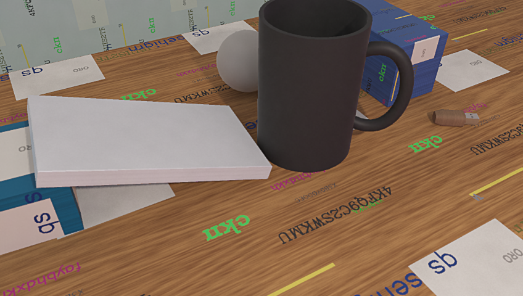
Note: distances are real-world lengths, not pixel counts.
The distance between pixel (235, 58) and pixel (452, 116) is 19.3 cm.
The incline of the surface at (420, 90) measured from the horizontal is 90°.
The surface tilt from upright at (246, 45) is 56°.
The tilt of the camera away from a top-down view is 51°.
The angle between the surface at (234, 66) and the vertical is 17°.
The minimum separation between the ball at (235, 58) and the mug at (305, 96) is 2.9 cm.
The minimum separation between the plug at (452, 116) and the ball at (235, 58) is 14.4 cm.
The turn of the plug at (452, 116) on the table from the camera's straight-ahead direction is 86°.
